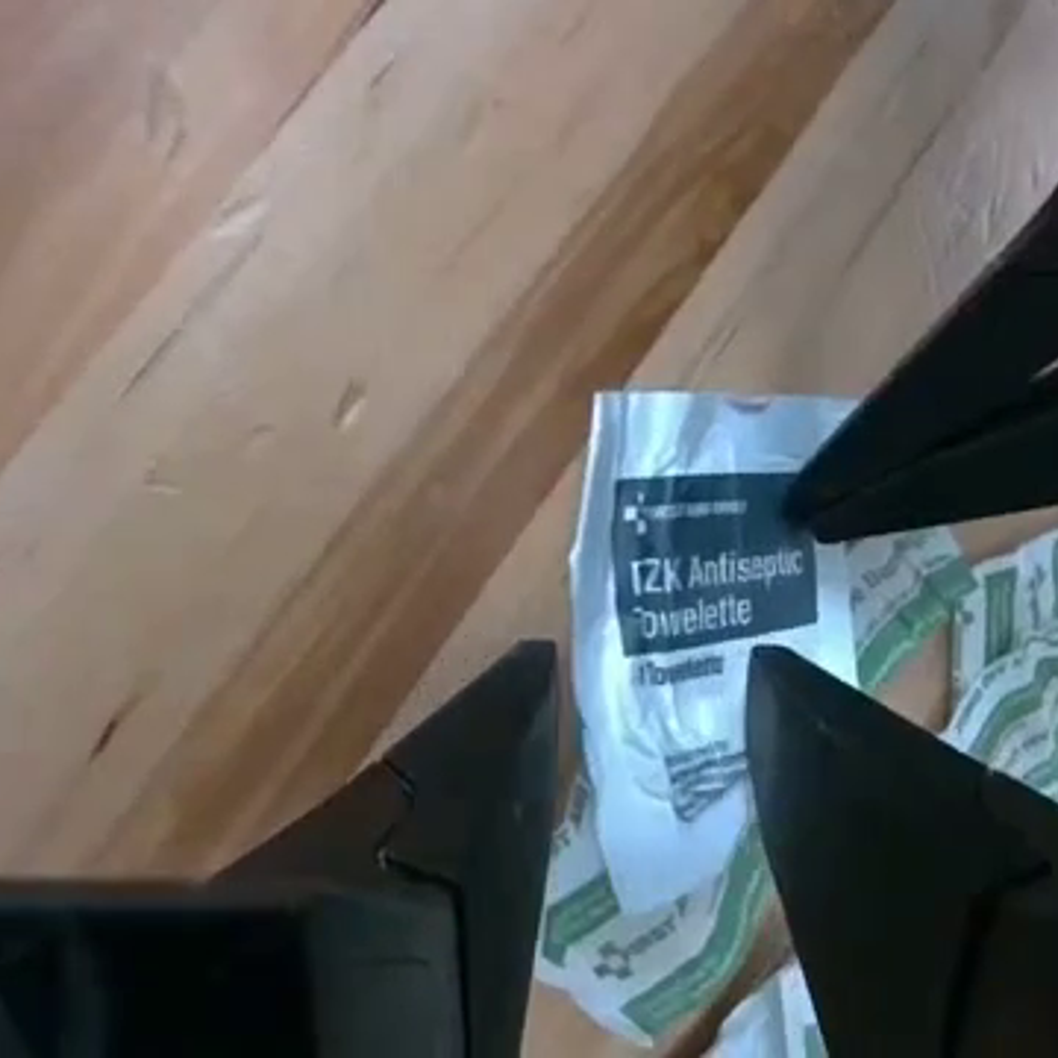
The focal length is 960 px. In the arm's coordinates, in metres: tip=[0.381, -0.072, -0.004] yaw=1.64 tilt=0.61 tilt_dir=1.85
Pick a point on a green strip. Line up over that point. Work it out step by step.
Green strip: at (692, 983)
Where the gripper would land: (652, 702)
Offset right in the image ≈ 0.009 m
Offset up in the image ≈ -0.042 m
Image right, in the arm's axes = (cos(yaw), sin(yaw)) = (cos(1.64), sin(1.64)) = (-0.069, 0.998)
Image up, in the arm's axes = (-sin(yaw), cos(yaw)) = (-0.998, -0.069)
Move = offset right × image right + offset up × image up = 0.009 × (-0.069, 0.998) + (-0.042) × (-0.998, -0.069) = (0.041, 0.012) m
New position = tip + move = (0.381, -0.072) + (0.041, 0.012) = (0.422, -0.060) m
Length of the move = √(0.041² + 0.012²) = 0.043 m
Already lined up (within 0.02 m)? 0.043 ≥ 0.02, so no
